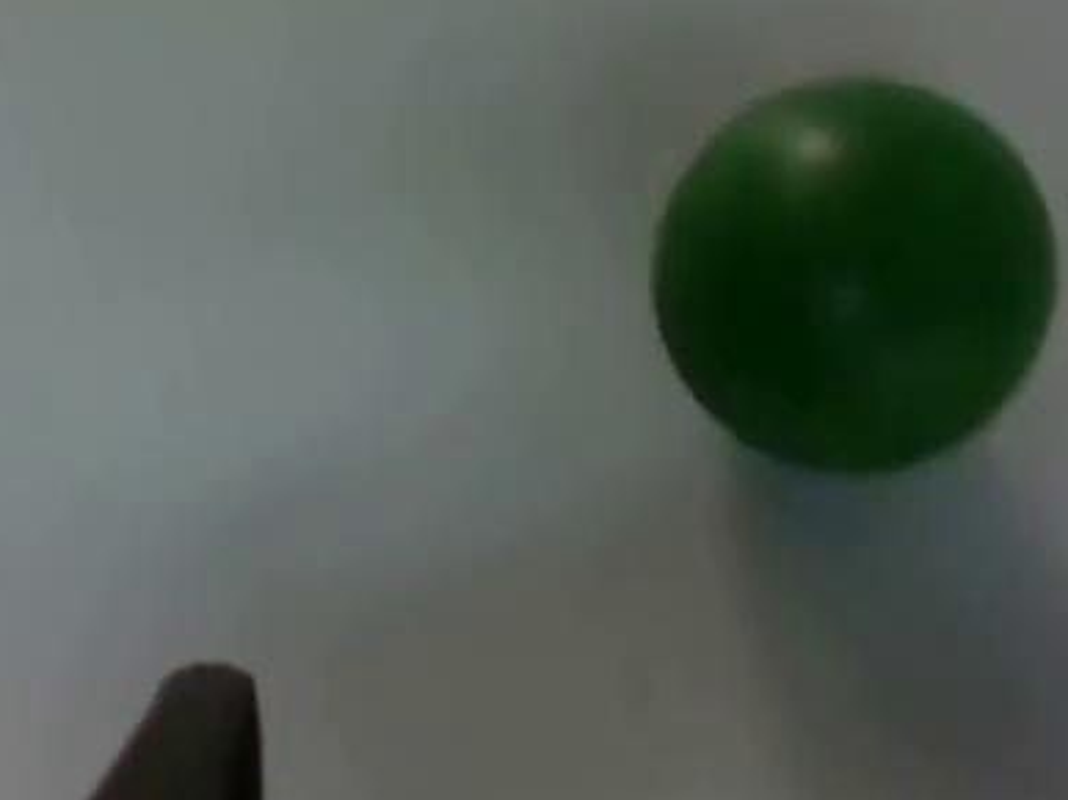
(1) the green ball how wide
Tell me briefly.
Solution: Maybe 4.1 cm.
